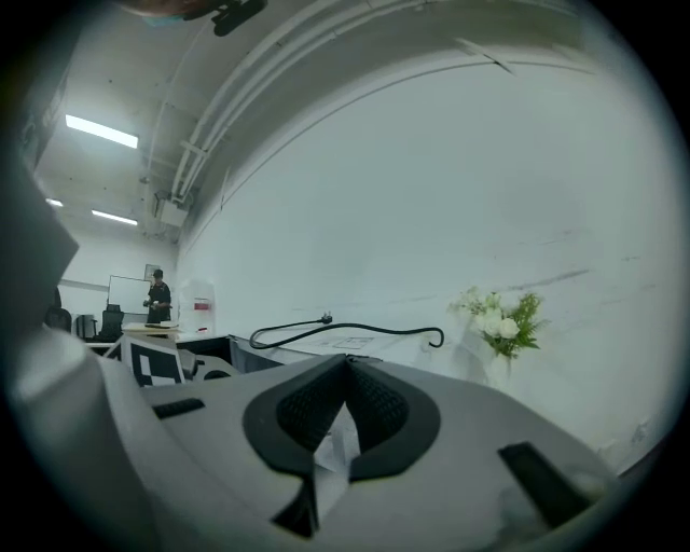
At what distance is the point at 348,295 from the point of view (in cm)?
55.5

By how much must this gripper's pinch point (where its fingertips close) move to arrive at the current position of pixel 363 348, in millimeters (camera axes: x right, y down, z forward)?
(35, 62, 127)

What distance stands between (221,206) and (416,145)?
6.681 feet

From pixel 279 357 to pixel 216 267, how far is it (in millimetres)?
1594

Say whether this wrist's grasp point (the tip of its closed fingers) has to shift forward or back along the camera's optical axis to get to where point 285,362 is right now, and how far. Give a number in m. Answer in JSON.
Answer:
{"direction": "forward", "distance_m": 0.143}

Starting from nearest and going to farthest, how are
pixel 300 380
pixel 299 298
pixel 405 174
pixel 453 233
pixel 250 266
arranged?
pixel 300 380, pixel 453 233, pixel 405 174, pixel 299 298, pixel 250 266

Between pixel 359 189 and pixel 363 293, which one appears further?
pixel 359 189

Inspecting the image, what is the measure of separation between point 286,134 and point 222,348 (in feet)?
4.963

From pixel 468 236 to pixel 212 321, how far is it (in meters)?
1.941

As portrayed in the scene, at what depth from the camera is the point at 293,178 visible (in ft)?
2.789

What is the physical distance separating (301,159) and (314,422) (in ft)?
3.682

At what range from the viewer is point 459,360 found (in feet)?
1.155

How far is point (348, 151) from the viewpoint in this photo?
2.174 ft

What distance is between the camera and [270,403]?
5.1 cm

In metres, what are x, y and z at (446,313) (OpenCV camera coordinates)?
(0.273, 0.109, 0.393)

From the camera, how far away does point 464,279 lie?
383mm

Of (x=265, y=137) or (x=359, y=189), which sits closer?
(x=359, y=189)

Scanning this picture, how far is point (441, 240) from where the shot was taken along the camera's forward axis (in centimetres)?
42.7

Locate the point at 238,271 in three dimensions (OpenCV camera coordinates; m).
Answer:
(-0.760, -0.012, 1.041)

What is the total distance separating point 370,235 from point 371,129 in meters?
0.548

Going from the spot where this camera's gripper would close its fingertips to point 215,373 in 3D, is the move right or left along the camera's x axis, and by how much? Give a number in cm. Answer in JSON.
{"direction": "left", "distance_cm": 16.8}

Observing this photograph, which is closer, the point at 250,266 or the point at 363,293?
the point at 363,293

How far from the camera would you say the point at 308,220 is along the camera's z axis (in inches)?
28.33

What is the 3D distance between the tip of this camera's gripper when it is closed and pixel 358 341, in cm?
19.1

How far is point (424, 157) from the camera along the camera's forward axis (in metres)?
0.479

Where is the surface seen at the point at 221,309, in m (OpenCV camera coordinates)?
(-1.041, 0.312, 1.160)

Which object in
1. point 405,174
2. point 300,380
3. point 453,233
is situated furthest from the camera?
point 405,174
